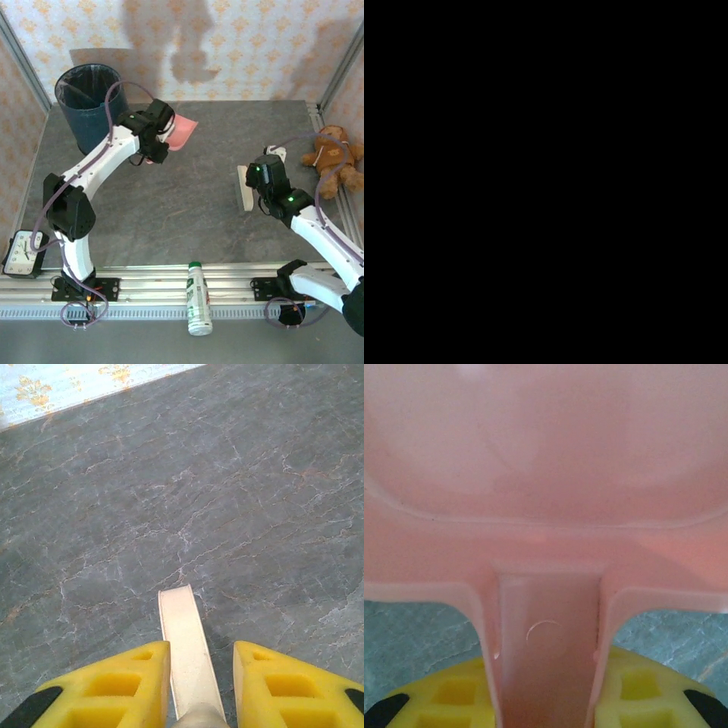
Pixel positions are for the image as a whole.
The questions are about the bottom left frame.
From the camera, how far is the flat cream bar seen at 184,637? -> 6.6 inches
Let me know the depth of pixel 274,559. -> 11.3 inches
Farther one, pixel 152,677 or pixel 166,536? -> Pixel 166,536
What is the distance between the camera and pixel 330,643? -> 9.4 inches
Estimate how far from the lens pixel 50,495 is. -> 16.4 inches
